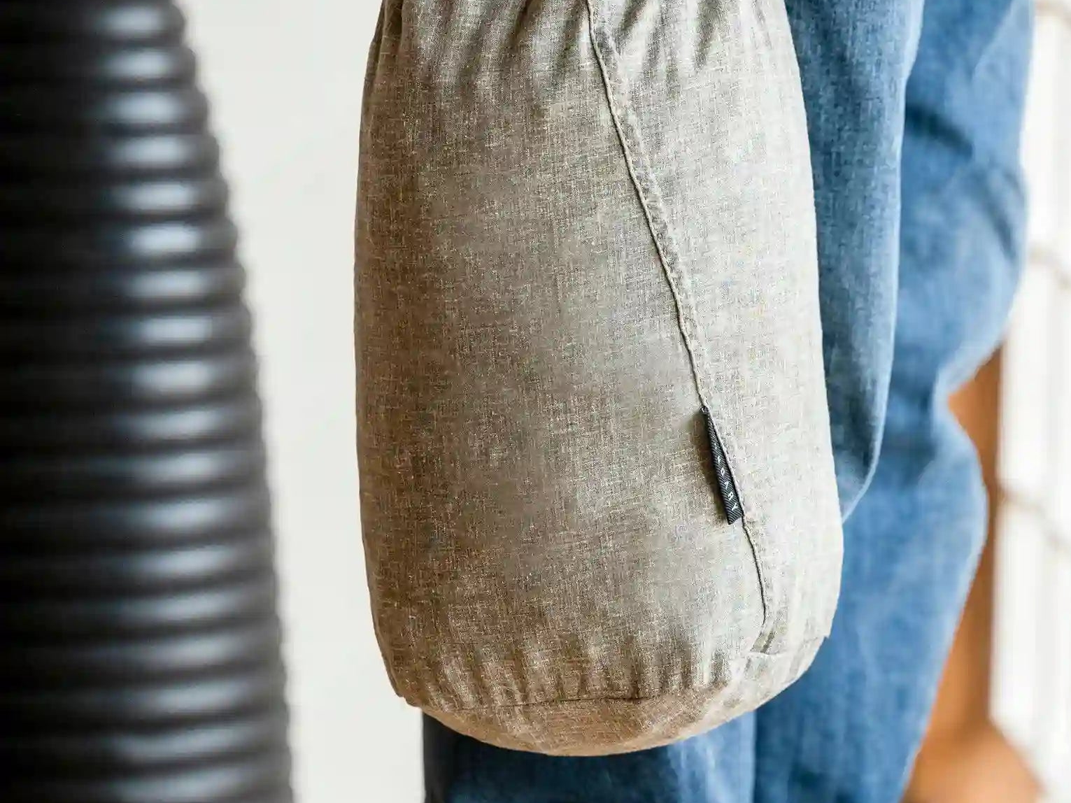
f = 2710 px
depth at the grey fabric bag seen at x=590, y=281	102.5 cm
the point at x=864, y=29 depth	116.5 cm
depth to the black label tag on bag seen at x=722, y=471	103.8 cm
